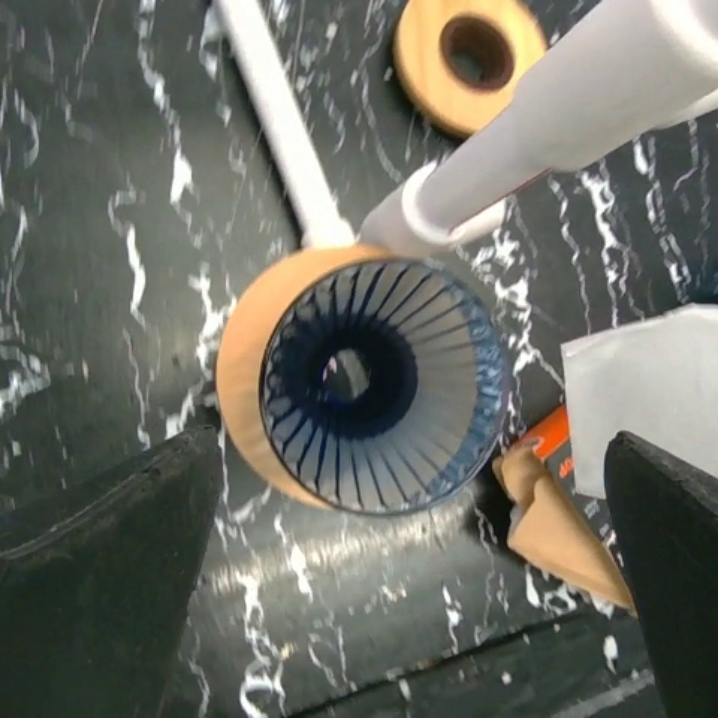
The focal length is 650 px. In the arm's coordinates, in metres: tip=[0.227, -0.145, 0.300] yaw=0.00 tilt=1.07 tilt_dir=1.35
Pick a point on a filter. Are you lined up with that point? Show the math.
Filter: at (382, 367)
Spot straight below the gripper: (311, 450)
Offset right in the picture ~ 0.041 m
Offset up in the picture ~ 0.041 m
Picture right, in the arm's axes = (cos(yaw), sin(yaw)) = (cos(0.00), sin(0.00)) = (1.000, 0.000)
Picture up, in the arm's axes = (-sin(yaw), cos(yaw)) = (0.000, 1.000)
Move = offset right * picture right + offset up * picture up = 0.041 * (1.000, 0.000) + 0.041 * (0.000, 1.000) = (0.041, 0.041) m
Goal = tip + move = (0.227, -0.145) + (0.041, 0.041) = (0.268, -0.104) m
Length of the move = sqrt(0.041**2 + 0.041**2) = 0.058 m
Lined up (within 0.02 m)? 0.058 >= 0.02, so no
